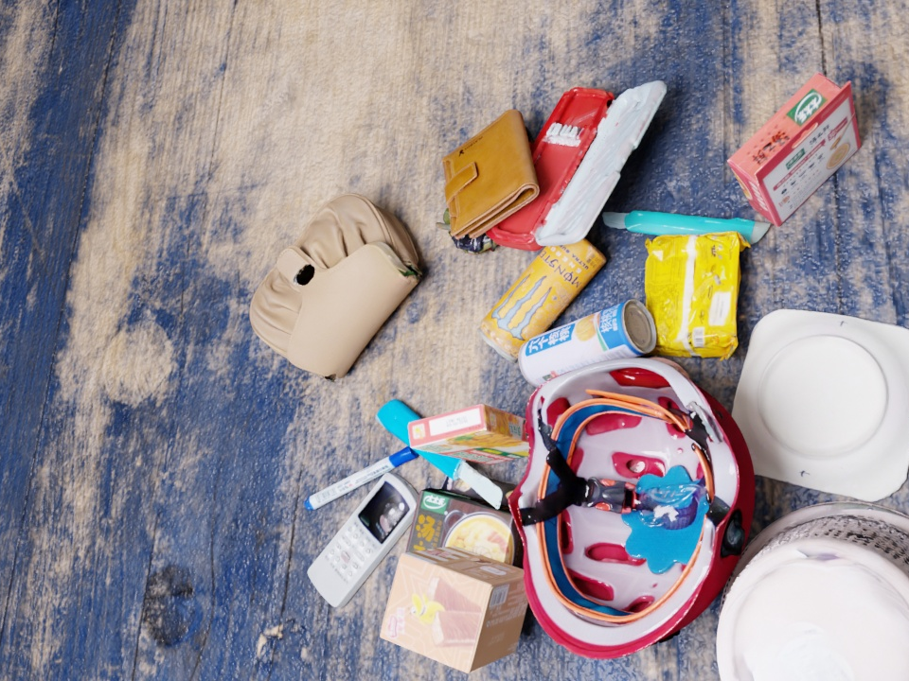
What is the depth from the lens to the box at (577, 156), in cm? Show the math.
Edges: (488, 235), (664, 83)
Actual size across the line of sight: about 23.9 cm
Size in pixels = sqrt((664 - 488)^2 + (235 - 83)^2) = 233 px
Focal length: about 870 px
Depth = focal length * actual size / size in pixels = 870 * 23.9 / 233 = 89.2 cm
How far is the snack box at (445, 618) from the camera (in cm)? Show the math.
Edges: (389, 593), (521, 630)
Actual size across the line of sight: about 12.4 cm
Size in pixels = sqrt((521 - 389)^2 + (630 - 593)^2) = 137 px
Depth = focal length * actual size / size in pixels = 870 * 12.4 / 137 = 78.7 cm
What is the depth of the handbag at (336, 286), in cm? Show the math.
Edges: (392, 214), (281, 354)
Actual size across the line of sight: about 20.1 cm
Size in pixels = sqrt((392 - 281)^2 + (354 - 214)^2) = 179 px
Depth = focal length * actual size / size in pixels = 870 * 20.1 / 179 = 97.7 cm
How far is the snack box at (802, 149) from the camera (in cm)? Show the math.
Edges: (745, 196), (852, 91)
Actual size across the line of sight: about 13.8 cm
Size in pixels = sqrt((852 - 745)^2 + (196 - 91)^2) = 150 px
Depth = focal length * actual size / size in pixels = 870 * 13.8 / 150 = 80.0 cm
